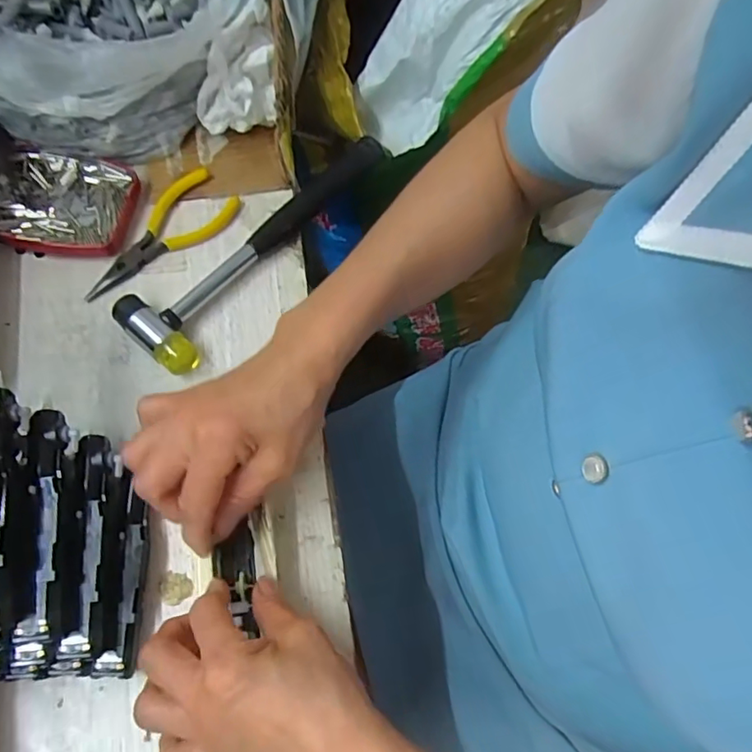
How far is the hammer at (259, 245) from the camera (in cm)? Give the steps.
Opposite edges: (121, 329), (384, 153)
Real size parallel to the image plane ≈ 22.3 cm
Apparent size = √((384 - 121)² + (329 - 153)²) = 316 px
Focal length ≈ 560 px
Depth = focal length · real size / apparent size = 560 · 22.3 / 316 = 39.5 cm
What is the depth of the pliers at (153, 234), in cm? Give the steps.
Opposite edges: (211, 175), (85, 301)
Real size parallel to the image plane ≈ 12.8 cm
Apparent size = √((211 - 85)² + (301 - 175)²) = 178 px
Depth = focal length · real size / apparent size = 560 · 12.8 / 178 = 40.3 cm
